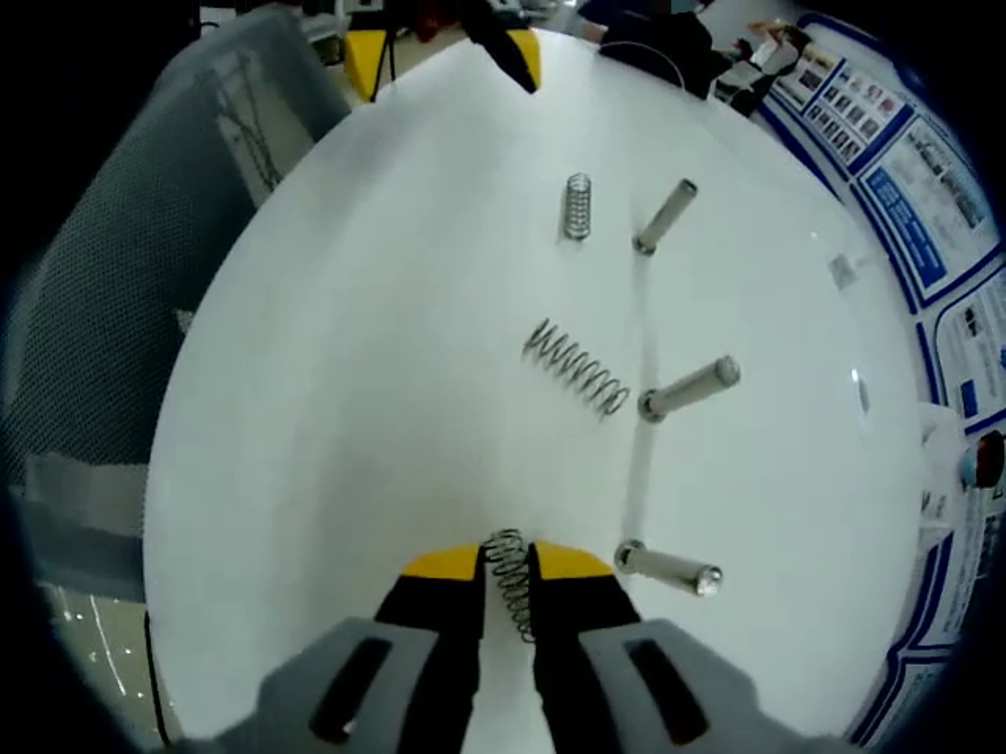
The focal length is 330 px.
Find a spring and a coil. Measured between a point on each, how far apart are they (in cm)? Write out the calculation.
Spring: pixel (554, 346), depth ≈ 15.4 cm
Coil: pixel (577, 187), depth ≈ 18.1 cm
Offset in the image plane ≈ 11.1 cm
Depth offset = 18.1 − 15.4 = 2.7 cm
Total distance = √(offset in the image plane² + depth offset²) = √(11.1² + 2.7²) = 11.4 cm
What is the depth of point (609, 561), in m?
0.132
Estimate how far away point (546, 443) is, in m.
0.143
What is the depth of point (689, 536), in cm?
14.0
